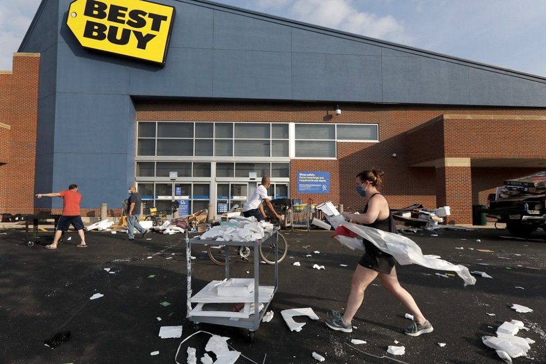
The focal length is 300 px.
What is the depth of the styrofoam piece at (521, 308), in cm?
407.4
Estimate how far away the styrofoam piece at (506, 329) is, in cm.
341.4
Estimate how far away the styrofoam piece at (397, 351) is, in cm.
296.7
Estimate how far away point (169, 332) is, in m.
3.33
